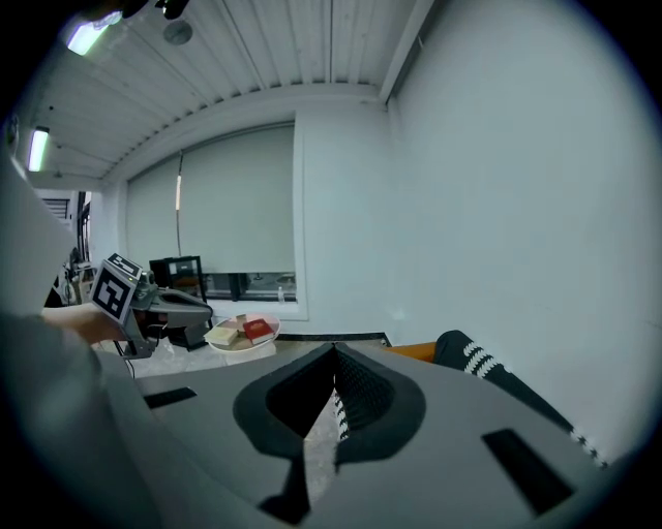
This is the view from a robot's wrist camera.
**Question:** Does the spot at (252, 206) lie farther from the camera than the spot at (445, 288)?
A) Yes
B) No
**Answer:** A

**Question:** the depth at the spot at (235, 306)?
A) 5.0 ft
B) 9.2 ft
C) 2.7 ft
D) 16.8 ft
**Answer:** A

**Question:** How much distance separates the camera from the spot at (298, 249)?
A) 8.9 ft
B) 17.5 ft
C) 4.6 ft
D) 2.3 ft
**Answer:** C

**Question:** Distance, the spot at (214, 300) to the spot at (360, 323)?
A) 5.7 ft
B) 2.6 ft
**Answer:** A

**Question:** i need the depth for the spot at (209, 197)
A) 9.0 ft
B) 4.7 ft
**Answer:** B

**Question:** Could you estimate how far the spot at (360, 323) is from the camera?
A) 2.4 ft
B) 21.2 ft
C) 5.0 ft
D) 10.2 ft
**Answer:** C

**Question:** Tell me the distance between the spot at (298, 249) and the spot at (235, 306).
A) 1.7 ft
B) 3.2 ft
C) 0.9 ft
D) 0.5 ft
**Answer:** B

